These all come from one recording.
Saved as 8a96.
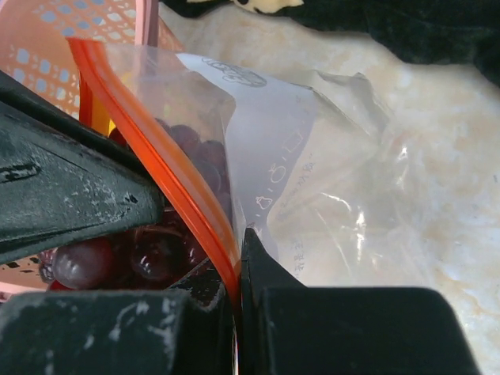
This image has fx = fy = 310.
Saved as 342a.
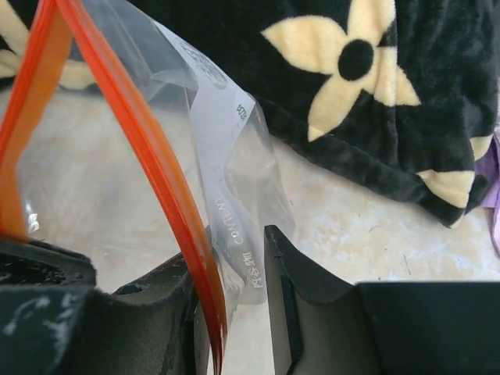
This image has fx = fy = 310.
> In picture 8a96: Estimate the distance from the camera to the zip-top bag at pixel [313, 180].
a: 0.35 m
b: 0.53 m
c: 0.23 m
a: 0.35 m
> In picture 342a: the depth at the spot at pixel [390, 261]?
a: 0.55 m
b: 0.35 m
b: 0.35 m
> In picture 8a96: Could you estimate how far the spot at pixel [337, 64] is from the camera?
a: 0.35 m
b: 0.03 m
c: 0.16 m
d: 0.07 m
a: 0.35 m
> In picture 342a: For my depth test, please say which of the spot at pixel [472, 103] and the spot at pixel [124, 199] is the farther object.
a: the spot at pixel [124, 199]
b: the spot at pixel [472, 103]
a: the spot at pixel [124, 199]
